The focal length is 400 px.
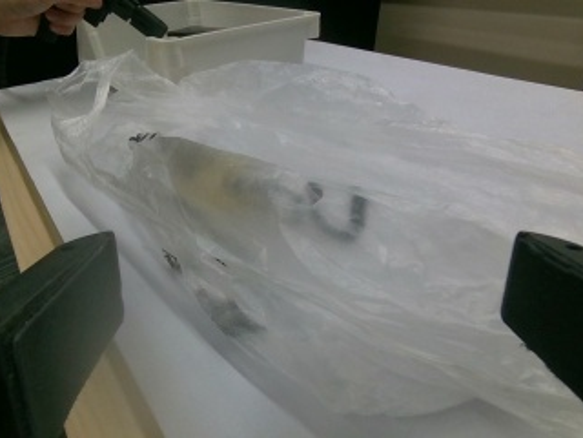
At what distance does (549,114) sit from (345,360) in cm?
35.4

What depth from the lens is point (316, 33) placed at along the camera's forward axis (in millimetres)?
453

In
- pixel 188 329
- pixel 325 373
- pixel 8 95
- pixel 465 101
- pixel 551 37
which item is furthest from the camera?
pixel 551 37

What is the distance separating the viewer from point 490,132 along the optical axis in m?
0.355

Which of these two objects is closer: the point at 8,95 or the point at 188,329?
the point at 188,329

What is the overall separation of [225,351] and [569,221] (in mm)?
216

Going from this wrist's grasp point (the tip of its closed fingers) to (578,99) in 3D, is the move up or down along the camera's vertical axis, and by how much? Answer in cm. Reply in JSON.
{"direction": "up", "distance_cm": 12.7}

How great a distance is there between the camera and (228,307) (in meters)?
0.187

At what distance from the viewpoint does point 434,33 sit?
5.069 ft

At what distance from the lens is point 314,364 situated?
0.158 m

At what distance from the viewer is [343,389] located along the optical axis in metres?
0.150

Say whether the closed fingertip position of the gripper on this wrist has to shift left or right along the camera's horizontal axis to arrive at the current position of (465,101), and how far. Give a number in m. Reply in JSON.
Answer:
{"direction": "right", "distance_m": 0.177}

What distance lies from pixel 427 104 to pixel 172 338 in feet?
1.156

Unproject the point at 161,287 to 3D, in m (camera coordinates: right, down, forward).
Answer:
(-0.071, 0.037, 0.211)

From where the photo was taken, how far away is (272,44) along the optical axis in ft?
1.379

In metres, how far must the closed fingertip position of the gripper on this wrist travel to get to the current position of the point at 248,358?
0.084

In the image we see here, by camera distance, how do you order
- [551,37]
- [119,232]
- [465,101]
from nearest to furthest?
1. [119,232]
2. [465,101]
3. [551,37]

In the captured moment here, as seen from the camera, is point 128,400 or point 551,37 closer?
point 128,400

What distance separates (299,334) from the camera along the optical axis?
0.166m

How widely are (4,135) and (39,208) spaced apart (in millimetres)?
191

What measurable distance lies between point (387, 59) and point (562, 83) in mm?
1082

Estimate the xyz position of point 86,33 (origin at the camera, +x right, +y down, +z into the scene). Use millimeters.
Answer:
(-292, -264, 549)

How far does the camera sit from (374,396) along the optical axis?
0.147 metres

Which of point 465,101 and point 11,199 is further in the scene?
point 465,101

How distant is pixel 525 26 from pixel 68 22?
142.5 cm

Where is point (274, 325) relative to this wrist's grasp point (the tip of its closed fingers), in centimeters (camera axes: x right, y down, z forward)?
(-1.2, 4.0, 6.1)

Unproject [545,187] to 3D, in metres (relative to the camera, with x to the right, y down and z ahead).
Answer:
(0.171, -0.022, 0.273)
